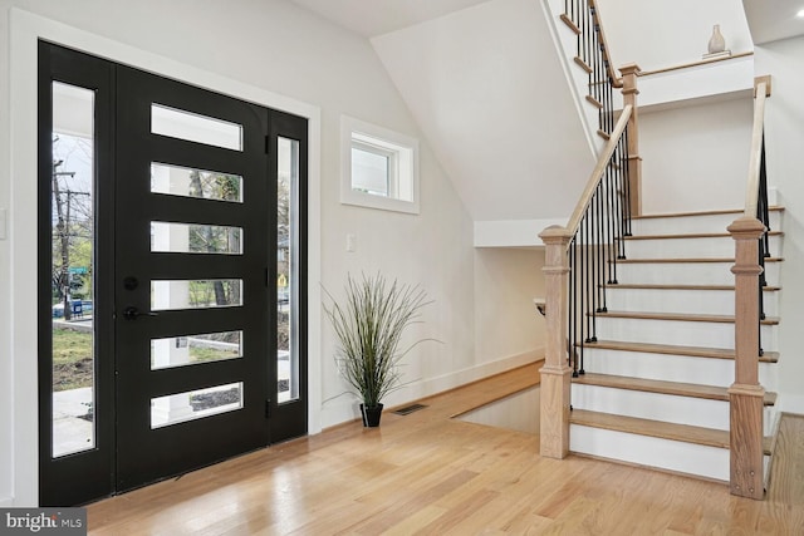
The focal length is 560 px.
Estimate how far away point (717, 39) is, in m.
4.949
